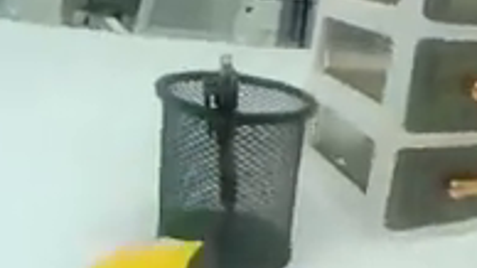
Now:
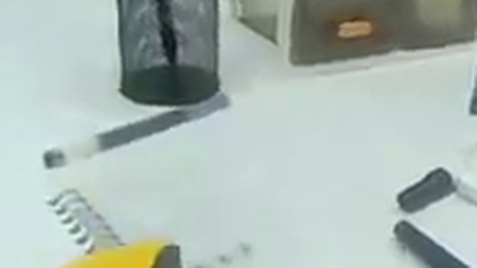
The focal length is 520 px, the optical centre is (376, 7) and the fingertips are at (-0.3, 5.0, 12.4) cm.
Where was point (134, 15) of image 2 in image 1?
[183, 143]
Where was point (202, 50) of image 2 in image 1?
[272, 206]
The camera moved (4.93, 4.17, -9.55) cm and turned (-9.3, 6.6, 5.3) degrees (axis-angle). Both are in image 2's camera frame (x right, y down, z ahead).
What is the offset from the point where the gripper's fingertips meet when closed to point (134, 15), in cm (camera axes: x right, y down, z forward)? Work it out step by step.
Match in image 1: (183, 143)
Lens distortion: too large to triangulate
Depth by eye ≈ 33.1 cm
Right of the camera ≈ -16.7 cm
Down from the camera ≈ 0.6 cm
Offset = (right, down, depth) - fingertips = (-16.7, 0.6, 33.1) - (-0.3, 5.0, 12.4) = (-16.4, -4.4, 20.7) cm
Would closing now pinch that exact spot? no
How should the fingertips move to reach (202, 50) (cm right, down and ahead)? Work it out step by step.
Match in image 1: (272, 206)
Lens distortion: too large to triangulate
Depth by eye ≈ 35.6 cm
Right of the camera ≈ -12.4 cm
Down from the camera ≈ 3.1 cm
Offset = (right, down, depth) - fingertips = (-12.4, 3.1, 35.6) - (-0.3, 5.0, 12.4) = (-12.1, -1.9, 23.2) cm
Would closing now pinch that exact spot? no
